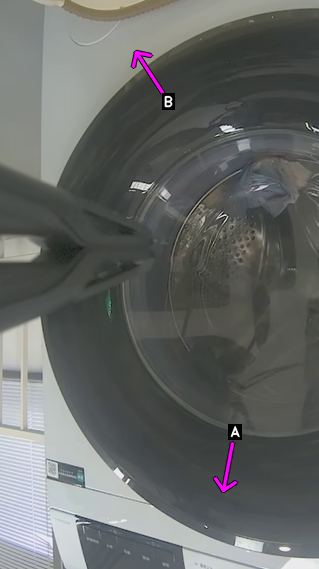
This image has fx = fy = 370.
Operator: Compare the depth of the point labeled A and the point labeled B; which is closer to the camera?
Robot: the point labeled A
